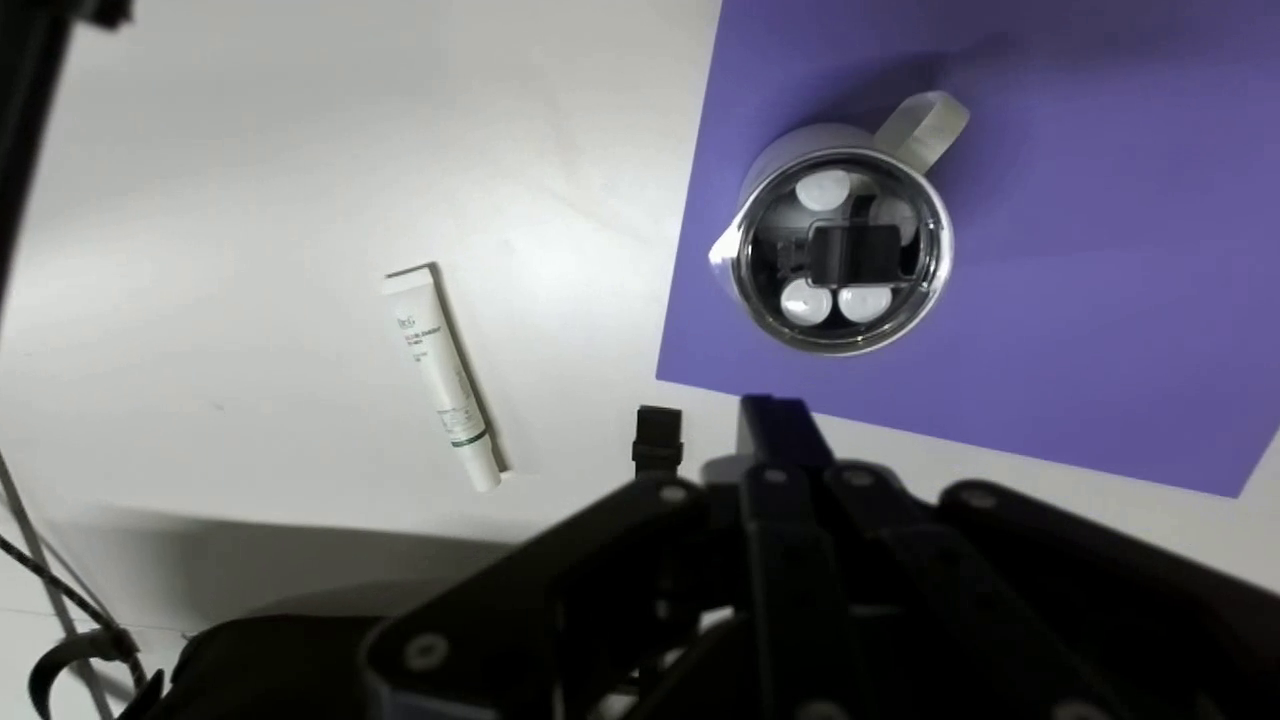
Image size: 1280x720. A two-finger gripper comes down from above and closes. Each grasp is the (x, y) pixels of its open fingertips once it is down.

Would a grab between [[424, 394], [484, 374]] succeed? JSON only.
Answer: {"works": true}

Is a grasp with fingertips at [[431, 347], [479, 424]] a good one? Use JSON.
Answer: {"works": false, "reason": "too_narrow"}

